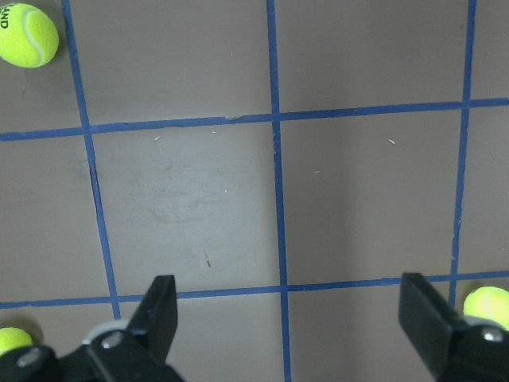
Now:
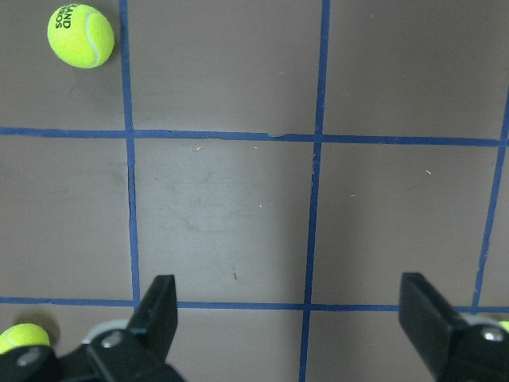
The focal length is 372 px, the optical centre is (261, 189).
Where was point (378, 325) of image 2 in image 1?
[358, 301]
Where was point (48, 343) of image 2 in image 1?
[30, 345]
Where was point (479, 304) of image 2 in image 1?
[459, 271]
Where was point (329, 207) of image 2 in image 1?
[295, 186]
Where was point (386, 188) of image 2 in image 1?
[350, 161]
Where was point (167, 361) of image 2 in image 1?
on the gripper
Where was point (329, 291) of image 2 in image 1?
[304, 271]
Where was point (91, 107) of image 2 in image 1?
[46, 107]
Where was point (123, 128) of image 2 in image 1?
[79, 125]
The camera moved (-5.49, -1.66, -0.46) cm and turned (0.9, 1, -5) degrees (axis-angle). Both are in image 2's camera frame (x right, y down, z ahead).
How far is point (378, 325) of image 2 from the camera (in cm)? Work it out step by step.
Match in image 1: (358, 301)
Lens distortion: small
Corrected for the turn = (358, 301) rotated by (-0.9, -1, 5) degrees = (341, 315)
Parallax in x = 341 - 378 = -37 px
Pixels from centre = 341 - 261 = 80 px
Depth = (focal length * move right - pixels from centre * move ahead) / parallax = (372 * (-5.49) - 80 * (-0.46)) / (-37) = (-2042.28 - (-36.8)) / (-37) = -2005.48 / (-37) = 54.2 cm
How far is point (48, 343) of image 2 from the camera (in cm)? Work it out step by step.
Match in image 1: (30, 345)
Lens distortion: small
Corrected for the turn = (30, 345) rotated by (-0.9, -1, 5) degrees = (6, 332)
Parallax in x = 6 - 48 = -42 px
Pixels from centre = 6 - 261 = -255 px
Depth = (focal length * move right - pixels from centre * move ahead) / parallax = (372 * (-5.49) - (-255) * (-0.46)) / (-42) = (-2042.28 - 117.3) / (-42) = -2159.58 / (-42) = 51.4 cm
